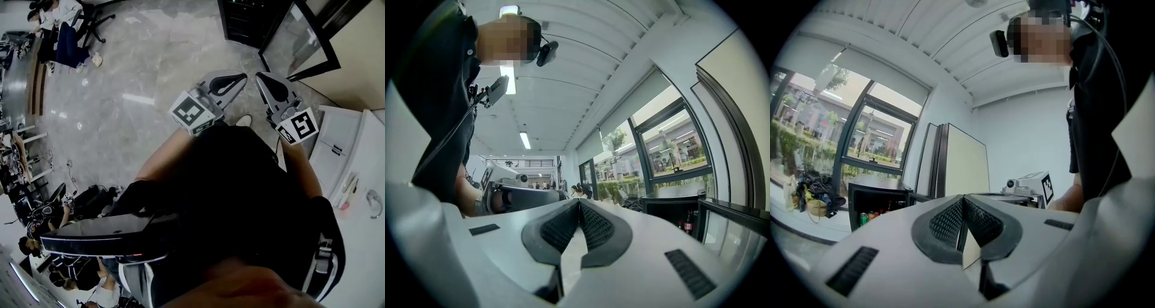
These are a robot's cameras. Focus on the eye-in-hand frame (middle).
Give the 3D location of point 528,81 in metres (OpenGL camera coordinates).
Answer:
(-0.880, 1.272, -1.218)

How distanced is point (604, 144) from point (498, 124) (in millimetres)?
2935

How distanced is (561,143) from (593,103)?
231.3cm

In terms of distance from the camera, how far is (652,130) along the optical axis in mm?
1112

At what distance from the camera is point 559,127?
8.921 ft

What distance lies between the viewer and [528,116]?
80.98 inches

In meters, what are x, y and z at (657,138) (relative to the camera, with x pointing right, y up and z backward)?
(1.129, 0.232, -1.061)

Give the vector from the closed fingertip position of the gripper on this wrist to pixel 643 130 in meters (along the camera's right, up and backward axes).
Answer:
(1.033, 0.430, -1.123)

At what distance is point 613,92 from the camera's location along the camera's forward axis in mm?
1402

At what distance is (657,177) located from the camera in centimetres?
102.7

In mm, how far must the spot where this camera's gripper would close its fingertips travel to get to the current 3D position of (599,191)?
2559

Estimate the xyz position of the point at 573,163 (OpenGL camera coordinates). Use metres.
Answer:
(-0.180, -0.386, -3.543)

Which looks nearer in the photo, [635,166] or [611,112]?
[635,166]

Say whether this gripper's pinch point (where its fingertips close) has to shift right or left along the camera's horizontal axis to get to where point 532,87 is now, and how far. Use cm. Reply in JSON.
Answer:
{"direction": "left", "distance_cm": 84.6}

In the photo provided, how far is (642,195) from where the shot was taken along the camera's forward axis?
125.3cm

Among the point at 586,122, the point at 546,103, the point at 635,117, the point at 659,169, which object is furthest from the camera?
the point at 586,122

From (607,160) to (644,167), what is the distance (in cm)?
100.4

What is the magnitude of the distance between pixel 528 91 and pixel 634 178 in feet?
8.384

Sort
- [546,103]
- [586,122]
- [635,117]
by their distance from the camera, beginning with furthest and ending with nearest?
[586,122]
[546,103]
[635,117]

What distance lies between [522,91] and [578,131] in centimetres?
184.6

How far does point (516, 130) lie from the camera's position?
7.685 ft

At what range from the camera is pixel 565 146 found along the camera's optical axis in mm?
4191

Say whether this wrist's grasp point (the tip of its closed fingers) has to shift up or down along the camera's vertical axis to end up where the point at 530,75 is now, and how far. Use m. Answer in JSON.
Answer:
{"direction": "up", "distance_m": 1.364}

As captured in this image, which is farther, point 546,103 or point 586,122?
point 586,122

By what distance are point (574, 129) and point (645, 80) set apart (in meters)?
2.314

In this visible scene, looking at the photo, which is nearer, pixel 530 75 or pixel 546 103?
pixel 530 75

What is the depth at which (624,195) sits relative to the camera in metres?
1.644
